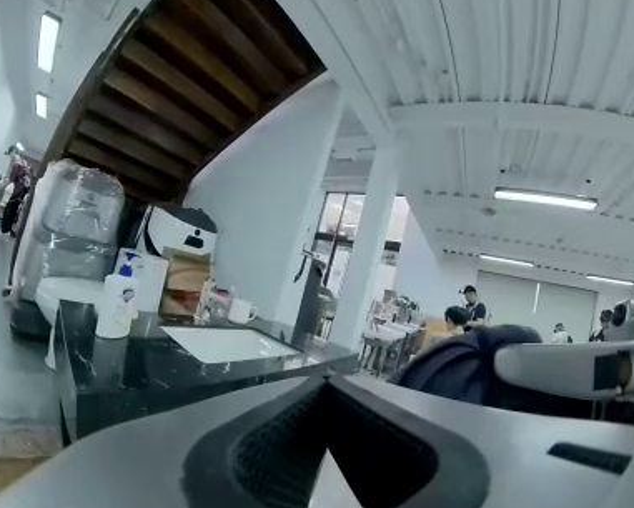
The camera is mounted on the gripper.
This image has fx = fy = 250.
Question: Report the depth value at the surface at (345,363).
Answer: about 0.932 meters

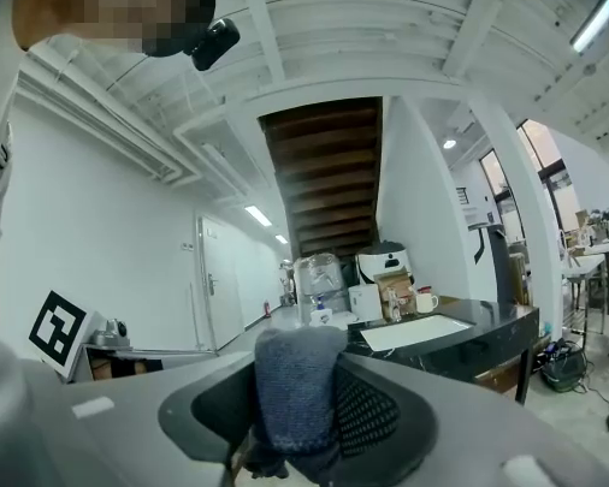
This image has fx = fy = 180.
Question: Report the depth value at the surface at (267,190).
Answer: about 3.223 meters

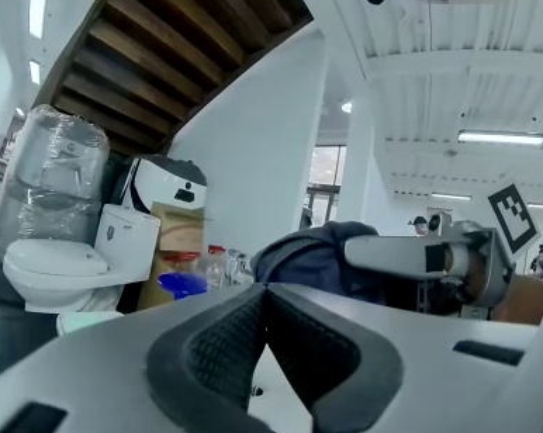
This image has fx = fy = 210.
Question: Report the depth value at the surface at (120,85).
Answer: about 1.331 meters

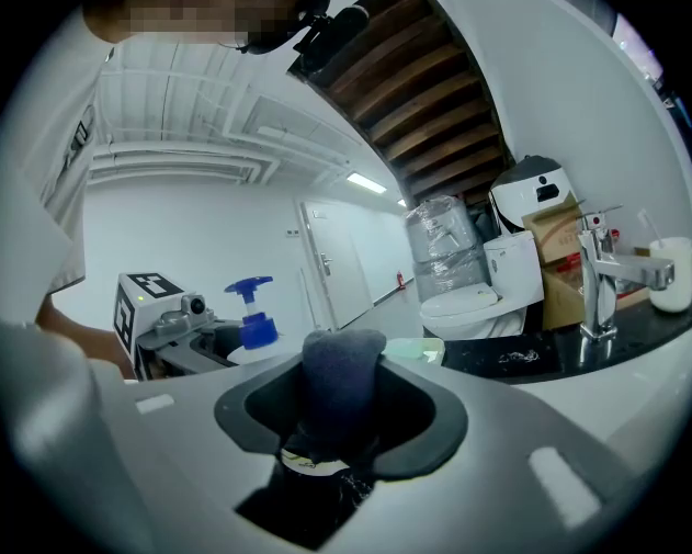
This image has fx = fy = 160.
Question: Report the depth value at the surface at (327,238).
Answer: about 2.488 meters

